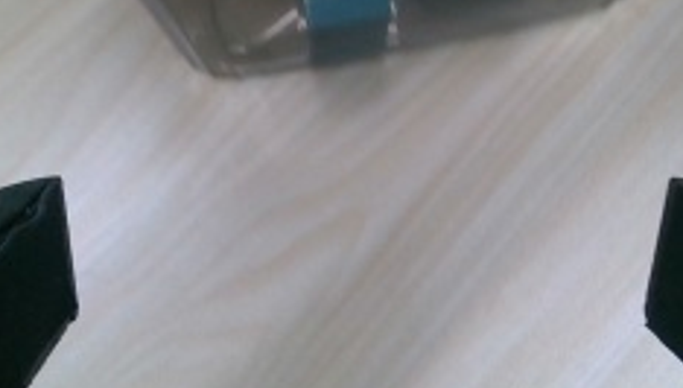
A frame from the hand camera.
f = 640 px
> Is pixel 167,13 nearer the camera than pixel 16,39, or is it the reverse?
Pixel 167,13.
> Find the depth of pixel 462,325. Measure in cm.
~23.7 cm.
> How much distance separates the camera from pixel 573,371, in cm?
~23.2 cm.
